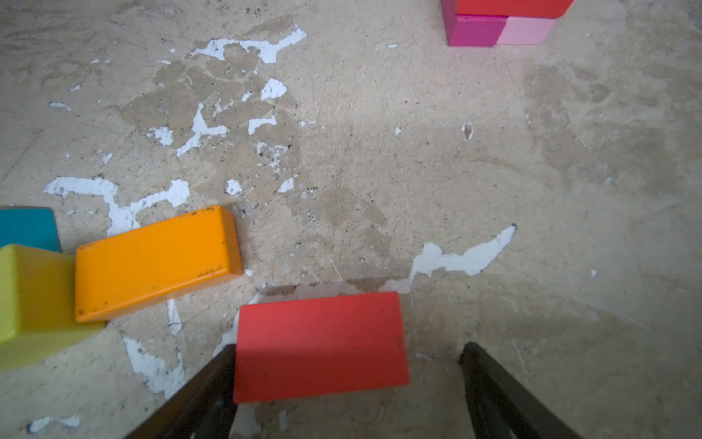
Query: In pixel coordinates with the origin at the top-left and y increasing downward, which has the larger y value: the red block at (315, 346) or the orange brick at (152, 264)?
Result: The red block
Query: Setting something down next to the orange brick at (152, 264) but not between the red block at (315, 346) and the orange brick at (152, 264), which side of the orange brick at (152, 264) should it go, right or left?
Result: Left
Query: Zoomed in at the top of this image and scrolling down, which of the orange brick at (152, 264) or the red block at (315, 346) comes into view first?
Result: The orange brick
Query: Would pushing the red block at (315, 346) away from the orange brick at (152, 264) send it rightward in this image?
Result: Yes
